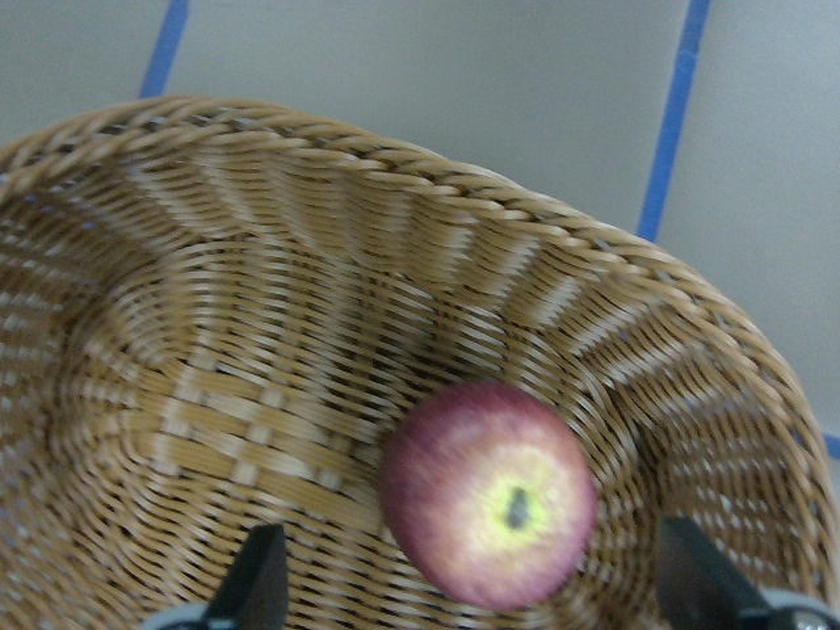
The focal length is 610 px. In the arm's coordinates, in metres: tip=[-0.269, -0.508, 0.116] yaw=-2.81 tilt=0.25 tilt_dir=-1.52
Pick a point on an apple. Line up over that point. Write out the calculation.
Apple: pixel (488, 499)
Where the gripper would land: (449, 503)
Gap right in the picture ≈ 0.013 m
Gap up in the picture ≈ 0.001 m
Picture right, in the arm's axes = (cos(yaw), sin(yaw)) = (cos(-2.81), sin(-2.81)) = (-0.946, -0.326)
Picture up, in the arm's axes = (-sin(yaw), cos(yaw)) = (0.326, -0.946)
Move = gap right × picture right + gap up × picture up = 0.013 × (-0.946, -0.326) + 0.001 × (0.326, -0.946) = (-0.012, -0.005) m
Goal = tip + move = (-0.269, -0.508) + (-0.012, -0.005) = (-0.281, -0.513) m
Distance to move = √((-0.012)² + (-0.005)²) = 0.013 m
Lined up to begin with (within 0.02 m)? 0.013 < 0.02, so yes
